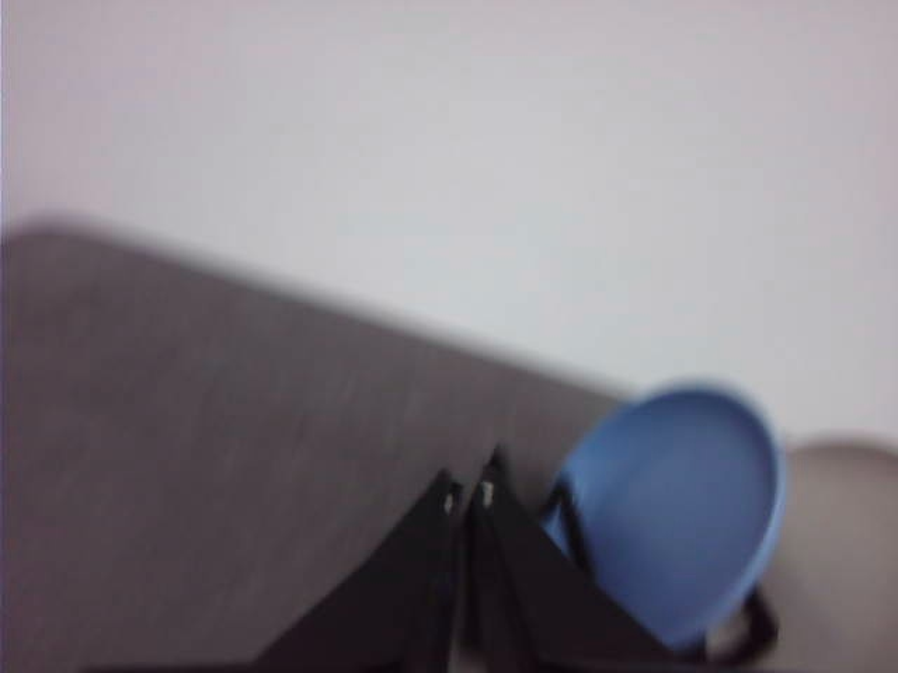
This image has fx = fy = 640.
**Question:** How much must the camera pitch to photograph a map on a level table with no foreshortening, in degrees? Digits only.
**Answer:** 68

